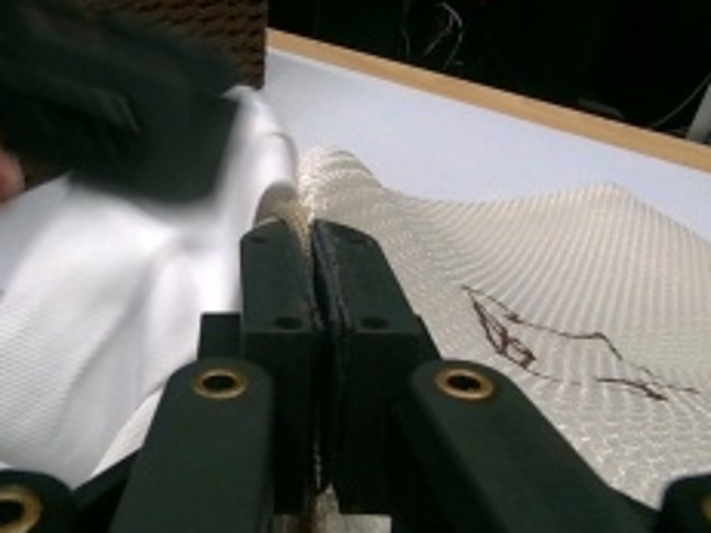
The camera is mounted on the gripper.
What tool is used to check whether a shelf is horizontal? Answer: A spirit level.
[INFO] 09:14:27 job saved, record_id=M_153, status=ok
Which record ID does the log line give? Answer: The record ID is M_153.
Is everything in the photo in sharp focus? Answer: No, the upper left is blurred.
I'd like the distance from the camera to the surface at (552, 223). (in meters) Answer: 0.360 m
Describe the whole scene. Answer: A dark gripper with brass-coloured fittings is closed in the middle of the view, with pale fabric around it. Smooth white cloth lies on the left, and a cream, ridged mesh-like material with a dark brown line drawing is on the right. Behind them is a white surface with a wood-coloured edge, and another dark object is blurred at the upper left.
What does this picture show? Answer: It shows a dark gripper closed on pale fabric above a white surface with a wood-coloured edge.
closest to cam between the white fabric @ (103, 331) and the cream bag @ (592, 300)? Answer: the white fabric
